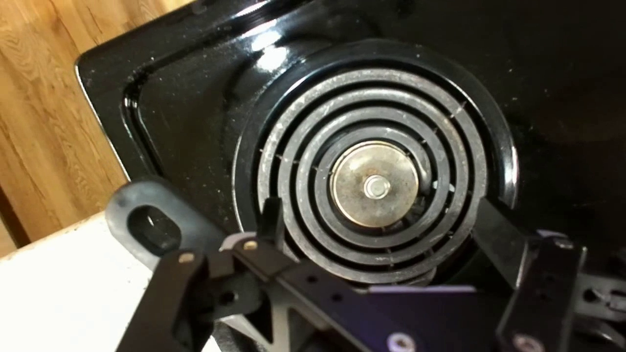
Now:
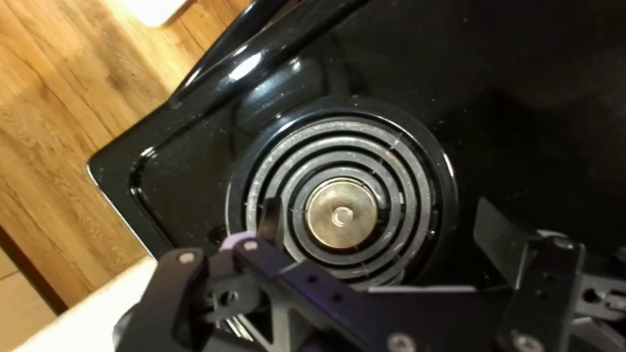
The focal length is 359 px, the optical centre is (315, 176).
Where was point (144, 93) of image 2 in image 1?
hidden
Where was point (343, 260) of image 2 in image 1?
[366, 242]
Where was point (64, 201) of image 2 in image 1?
[55, 143]
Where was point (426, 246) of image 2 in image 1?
[466, 244]
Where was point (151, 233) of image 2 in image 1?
[139, 163]
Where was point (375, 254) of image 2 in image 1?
[406, 241]
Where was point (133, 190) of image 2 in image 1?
[126, 103]
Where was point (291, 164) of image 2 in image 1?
[326, 111]
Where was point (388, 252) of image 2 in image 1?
[422, 242]
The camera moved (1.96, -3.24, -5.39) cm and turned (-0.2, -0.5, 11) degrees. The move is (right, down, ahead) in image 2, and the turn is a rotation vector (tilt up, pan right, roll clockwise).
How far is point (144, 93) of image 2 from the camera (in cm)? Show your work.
Same point in image 1: hidden, so can't triangulate
Depth ≈ 117.6 cm
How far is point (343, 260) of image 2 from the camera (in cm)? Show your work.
Same point in image 1: (366, 242)
Lens distortion: small
Without the rotation = (366, 242) rotated by (0.2, 0.5, -11) degrees = (381, 230)
Shift in x = 381 - 343 = 38 px
Pixels from centre = 381 - 315 = 66 px
Depth = (focal length × move right - pixels from centre × move ahead) / shift = (359 × 1.96 - 66 × (-5.39)) / 38 = (703.64 - (-355.74)) / 38 = 1059.38 / 38 = 27.9 cm
